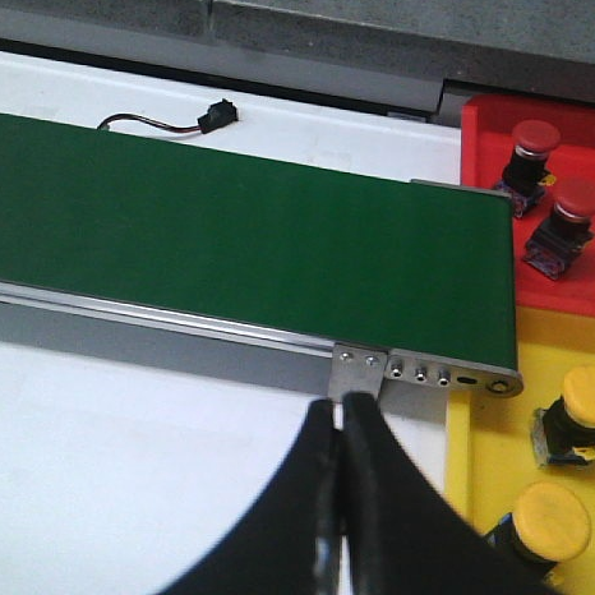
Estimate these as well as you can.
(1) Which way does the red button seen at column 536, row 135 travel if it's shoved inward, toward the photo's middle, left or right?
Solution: Left
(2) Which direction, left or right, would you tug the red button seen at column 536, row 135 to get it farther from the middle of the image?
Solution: Right
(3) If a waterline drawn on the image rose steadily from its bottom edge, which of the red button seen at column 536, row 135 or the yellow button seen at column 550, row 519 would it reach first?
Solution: The yellow button
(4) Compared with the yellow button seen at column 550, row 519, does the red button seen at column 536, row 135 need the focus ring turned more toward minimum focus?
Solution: No
